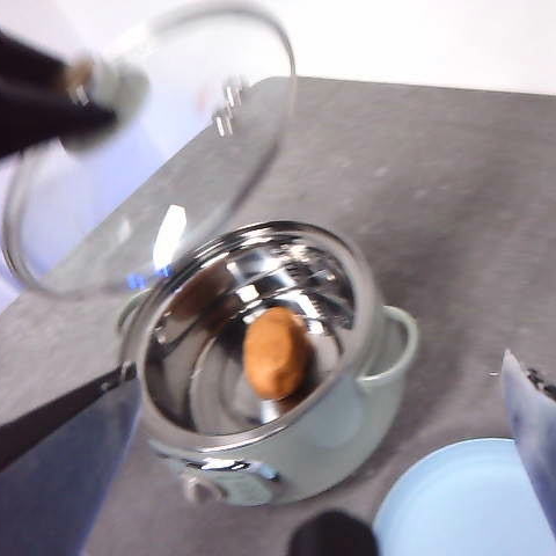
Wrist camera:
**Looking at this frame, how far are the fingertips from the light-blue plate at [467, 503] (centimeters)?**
34.8 cm

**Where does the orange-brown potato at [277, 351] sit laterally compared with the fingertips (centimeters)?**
4.1 cm left

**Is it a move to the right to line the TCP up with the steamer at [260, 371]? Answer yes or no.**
no

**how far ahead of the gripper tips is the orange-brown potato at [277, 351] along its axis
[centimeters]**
28.5 cm

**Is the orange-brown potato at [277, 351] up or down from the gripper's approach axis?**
down

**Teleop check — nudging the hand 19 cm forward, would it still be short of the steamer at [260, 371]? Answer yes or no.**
yes

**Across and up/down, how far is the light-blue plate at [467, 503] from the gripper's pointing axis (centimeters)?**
11.5 cm right, 25.1 cm down

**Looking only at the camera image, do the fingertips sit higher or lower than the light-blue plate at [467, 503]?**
higher

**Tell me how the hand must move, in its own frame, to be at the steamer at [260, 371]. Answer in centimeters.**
5.6 cm left, 16.7 cm down, 27.5 cm forward

